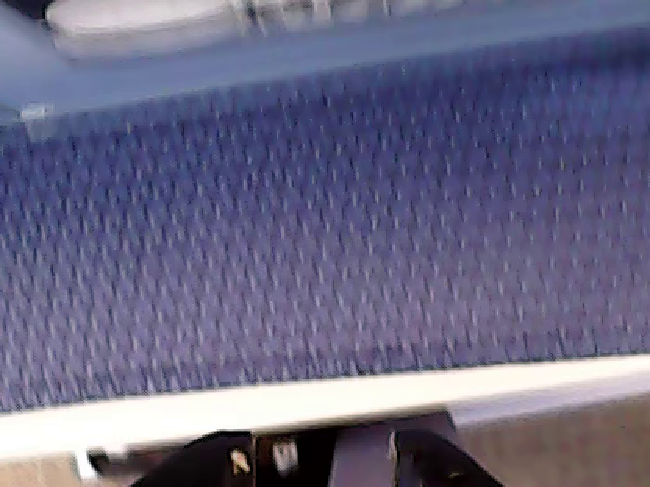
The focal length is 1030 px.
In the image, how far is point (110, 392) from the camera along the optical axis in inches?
11.73

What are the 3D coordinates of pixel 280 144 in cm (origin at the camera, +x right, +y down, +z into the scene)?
(-1.3, -2.8, 29.1)

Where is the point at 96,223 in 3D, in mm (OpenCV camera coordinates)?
(-66, -6, 295)

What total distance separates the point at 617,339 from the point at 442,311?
0.05 metres

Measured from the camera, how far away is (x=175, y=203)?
0.962ft

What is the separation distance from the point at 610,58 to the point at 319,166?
3.43 inches

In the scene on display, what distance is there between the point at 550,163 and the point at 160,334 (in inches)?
4.80

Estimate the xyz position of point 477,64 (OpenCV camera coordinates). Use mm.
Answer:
(43, -50, 287)

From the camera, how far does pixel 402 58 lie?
28.6 centimetres

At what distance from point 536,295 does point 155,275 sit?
0.11 metres

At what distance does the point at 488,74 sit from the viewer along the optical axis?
0.943 ft

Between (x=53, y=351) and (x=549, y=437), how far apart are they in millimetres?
656

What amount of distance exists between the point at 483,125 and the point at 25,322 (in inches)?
5.68

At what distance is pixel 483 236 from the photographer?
290 mm

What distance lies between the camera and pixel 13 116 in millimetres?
292

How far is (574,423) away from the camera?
877mm

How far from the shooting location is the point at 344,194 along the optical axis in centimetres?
29.1

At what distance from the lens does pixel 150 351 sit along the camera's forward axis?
0.30 meters
